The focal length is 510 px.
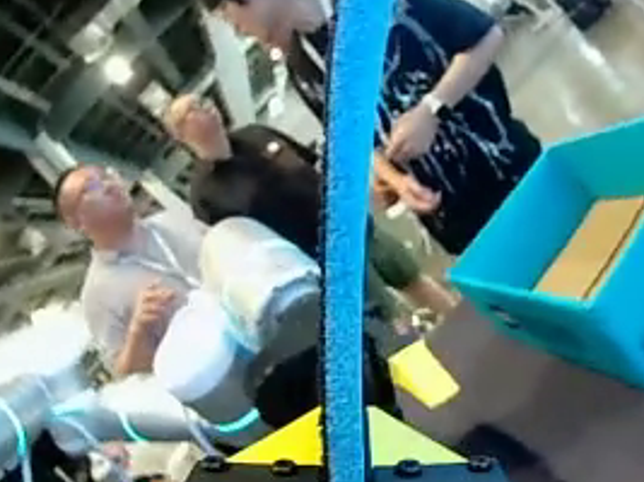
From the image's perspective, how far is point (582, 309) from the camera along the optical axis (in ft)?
1.395

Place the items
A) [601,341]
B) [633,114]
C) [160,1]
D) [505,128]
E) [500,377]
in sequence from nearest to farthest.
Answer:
1. [601,341]
2. [500,377]
3. [505,128]
4. [633,114]
5. [160,1]

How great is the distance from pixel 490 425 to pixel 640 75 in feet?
11.106

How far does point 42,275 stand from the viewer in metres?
6.356

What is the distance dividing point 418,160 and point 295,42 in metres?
0.379

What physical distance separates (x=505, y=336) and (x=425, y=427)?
0.639 ft

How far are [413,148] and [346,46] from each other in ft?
3.148

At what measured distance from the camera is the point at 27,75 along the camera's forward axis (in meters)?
5.370

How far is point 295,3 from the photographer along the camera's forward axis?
101.9 cm

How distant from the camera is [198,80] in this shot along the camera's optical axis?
22.457 ft

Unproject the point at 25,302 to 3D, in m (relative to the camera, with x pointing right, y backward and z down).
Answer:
(-4.176, -6.249, 0.888)

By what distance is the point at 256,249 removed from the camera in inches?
20.62

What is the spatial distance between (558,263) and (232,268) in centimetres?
55.0

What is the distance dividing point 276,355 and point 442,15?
2.833 feet

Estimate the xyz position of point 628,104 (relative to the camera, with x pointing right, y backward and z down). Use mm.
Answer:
(2024, -2845, -897)

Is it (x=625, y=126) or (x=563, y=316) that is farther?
(x=625, y=126)

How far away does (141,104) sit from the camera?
6.644 meters

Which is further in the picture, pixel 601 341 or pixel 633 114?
pixel 633 114

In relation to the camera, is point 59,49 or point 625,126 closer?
point 625,126

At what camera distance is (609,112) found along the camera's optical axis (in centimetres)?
304.3

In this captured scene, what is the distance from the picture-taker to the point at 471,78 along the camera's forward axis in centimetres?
98.7

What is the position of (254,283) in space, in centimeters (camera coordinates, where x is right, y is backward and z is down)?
(-6.3, -47.0, 3.9)

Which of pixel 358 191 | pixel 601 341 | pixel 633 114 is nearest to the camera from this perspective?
pixel 358 191
